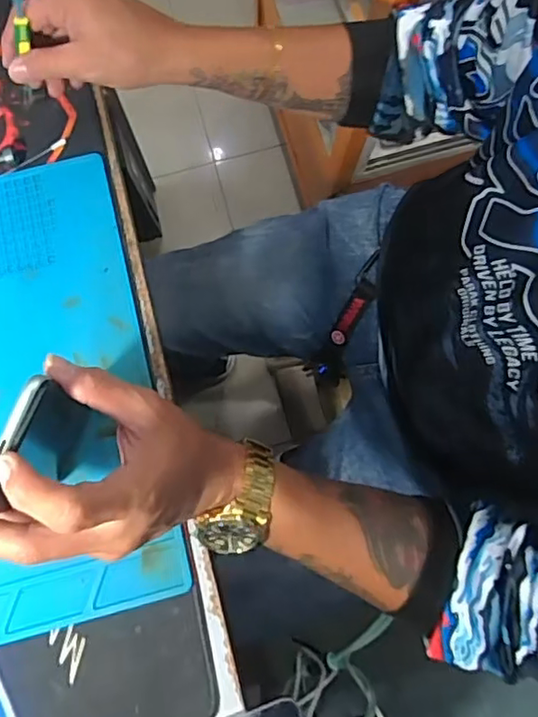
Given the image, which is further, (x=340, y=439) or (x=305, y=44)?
(x=340, y=439)

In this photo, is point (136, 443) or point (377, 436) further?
point (377, 436)

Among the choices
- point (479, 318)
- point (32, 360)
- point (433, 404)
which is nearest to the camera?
point (479, 318)

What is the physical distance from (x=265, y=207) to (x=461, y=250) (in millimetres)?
860

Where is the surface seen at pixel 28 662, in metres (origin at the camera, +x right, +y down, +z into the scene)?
(-0.163, 0.201, 0.423)

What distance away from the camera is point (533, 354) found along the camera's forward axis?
1.180ft

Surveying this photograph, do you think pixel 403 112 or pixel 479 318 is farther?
pixel 403 112

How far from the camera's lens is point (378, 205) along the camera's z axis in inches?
24.29

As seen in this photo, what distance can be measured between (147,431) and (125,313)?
150 mm

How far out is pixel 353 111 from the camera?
0.459 metres

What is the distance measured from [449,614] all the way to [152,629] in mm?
196

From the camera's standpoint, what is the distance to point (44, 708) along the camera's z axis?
42.2 centimetres

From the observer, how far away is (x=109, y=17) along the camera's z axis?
0.371 metres

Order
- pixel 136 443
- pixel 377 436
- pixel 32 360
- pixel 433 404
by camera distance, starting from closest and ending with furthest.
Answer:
1. pixel 136 443
2. pixel 32 360
3. pixel 433 404
4. pixel 377 436

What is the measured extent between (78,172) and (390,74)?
0.262 metres

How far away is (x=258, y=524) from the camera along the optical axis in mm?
379

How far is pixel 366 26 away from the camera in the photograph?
444 millimetres

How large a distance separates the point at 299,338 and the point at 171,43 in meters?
0.337

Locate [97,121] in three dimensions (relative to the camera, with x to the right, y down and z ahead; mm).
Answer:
(-147, -203, 473)

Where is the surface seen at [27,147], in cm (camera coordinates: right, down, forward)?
(-20.4, -17.8, 46.7)

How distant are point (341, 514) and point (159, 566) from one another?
0.449 feet

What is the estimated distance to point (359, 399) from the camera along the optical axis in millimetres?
618

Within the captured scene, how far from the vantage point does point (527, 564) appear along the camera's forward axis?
1.254 feet
